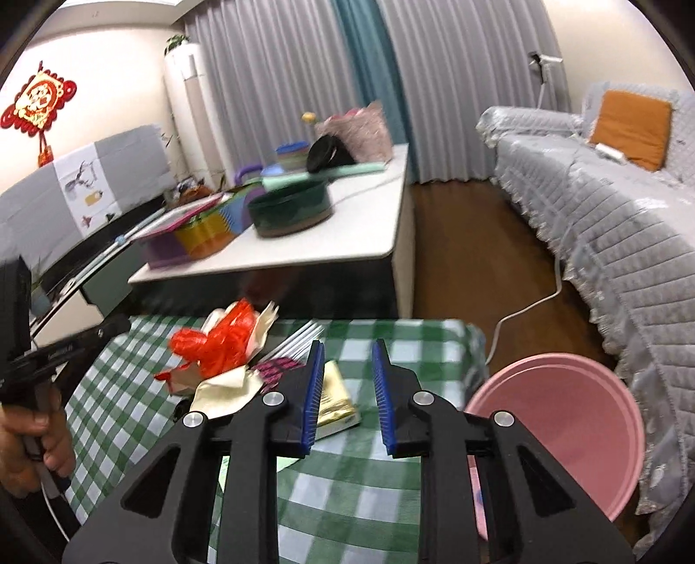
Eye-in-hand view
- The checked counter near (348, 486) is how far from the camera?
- It's roughly 7.0 inches from the lens.
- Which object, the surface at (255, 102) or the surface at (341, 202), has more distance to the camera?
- The surface at (255, 102) is farther.
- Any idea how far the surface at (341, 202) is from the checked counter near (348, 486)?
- Estimated: 17.6 inches.
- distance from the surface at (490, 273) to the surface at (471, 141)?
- About 53.6 inches.
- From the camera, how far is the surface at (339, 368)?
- The surface at (339, 368) sits about 11.5 inches away.
